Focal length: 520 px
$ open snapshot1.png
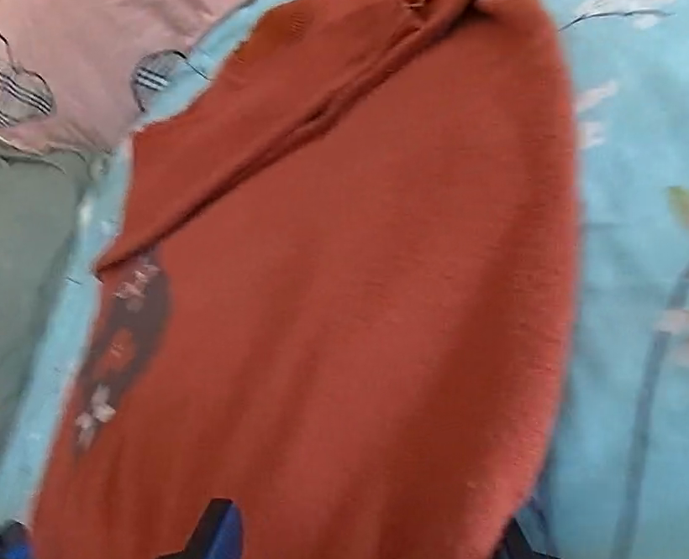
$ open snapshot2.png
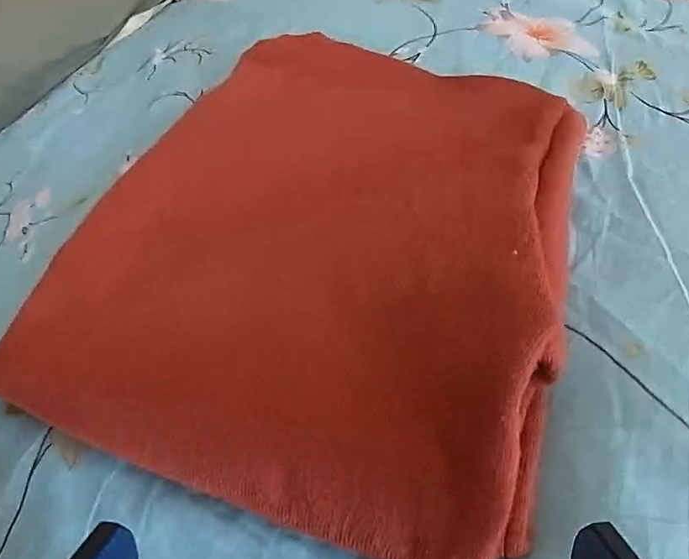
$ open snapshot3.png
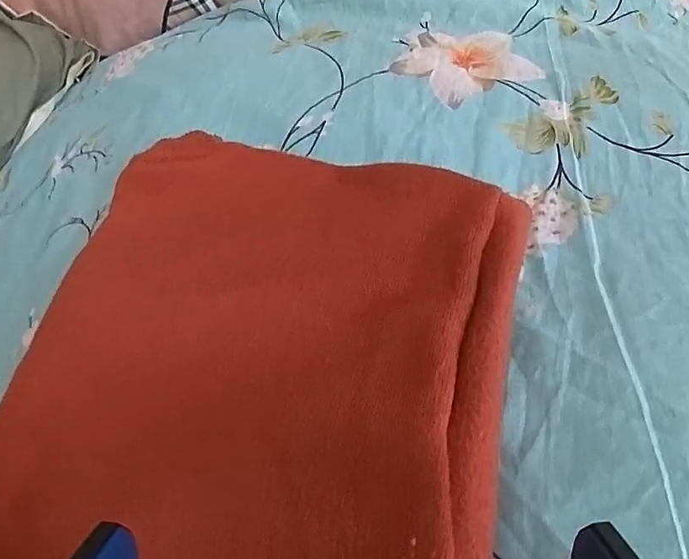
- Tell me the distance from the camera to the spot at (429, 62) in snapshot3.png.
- 0.363 metres
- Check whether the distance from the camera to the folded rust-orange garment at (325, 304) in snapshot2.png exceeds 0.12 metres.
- yes
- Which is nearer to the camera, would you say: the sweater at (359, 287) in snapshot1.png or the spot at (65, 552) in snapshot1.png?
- the sweater at (359, 287) in snapshot1.png
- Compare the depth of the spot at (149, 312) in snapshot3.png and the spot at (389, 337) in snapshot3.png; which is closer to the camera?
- the spot at (389, 337) in snapshot3.png
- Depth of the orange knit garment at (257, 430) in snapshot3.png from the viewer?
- 0.172 metres
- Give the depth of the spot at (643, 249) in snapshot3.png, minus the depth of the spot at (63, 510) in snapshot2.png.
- 0.049 metres
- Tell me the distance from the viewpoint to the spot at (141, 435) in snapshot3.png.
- 0.184 metres
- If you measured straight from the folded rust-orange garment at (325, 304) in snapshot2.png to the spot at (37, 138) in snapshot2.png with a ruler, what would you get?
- 0.451 metres
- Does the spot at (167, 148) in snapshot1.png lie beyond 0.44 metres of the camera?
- yes
